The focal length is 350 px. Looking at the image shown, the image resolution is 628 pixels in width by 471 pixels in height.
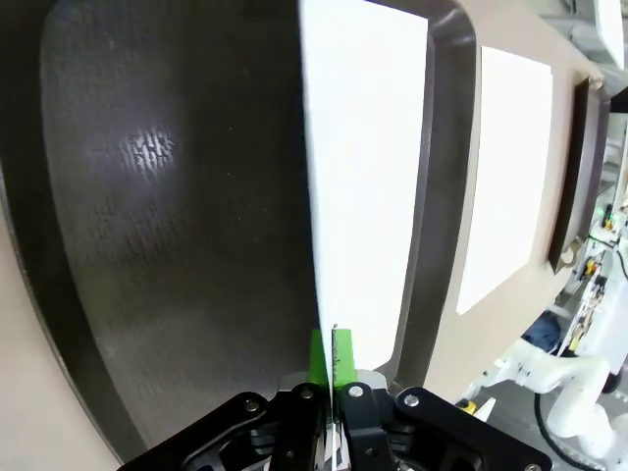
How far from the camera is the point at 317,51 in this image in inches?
6.93

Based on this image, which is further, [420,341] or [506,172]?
[506,172]

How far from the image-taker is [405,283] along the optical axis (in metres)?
0.304

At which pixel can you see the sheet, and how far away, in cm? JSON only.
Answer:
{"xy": [363, 177], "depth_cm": 23.0}

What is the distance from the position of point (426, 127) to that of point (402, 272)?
0.122m

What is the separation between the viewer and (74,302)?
14.3 centimetres

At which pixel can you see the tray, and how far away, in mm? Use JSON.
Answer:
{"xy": [148, 196], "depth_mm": 154}

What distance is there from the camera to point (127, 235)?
154 mm

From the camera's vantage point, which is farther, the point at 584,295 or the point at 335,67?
the point at 584,295

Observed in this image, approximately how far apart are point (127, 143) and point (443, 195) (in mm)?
230

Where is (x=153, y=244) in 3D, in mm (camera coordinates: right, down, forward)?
(-83, -3, 164)

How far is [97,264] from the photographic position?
0.489ft

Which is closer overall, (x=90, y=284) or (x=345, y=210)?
(x=90, y=284)

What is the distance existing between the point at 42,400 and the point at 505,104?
1.546 ft

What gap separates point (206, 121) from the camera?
158 mm

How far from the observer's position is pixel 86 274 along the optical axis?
0.481 feet

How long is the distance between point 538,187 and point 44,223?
565mm

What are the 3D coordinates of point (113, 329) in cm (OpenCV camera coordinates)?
(-10.9, 4.2, 16.4)

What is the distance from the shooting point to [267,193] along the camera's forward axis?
193mm
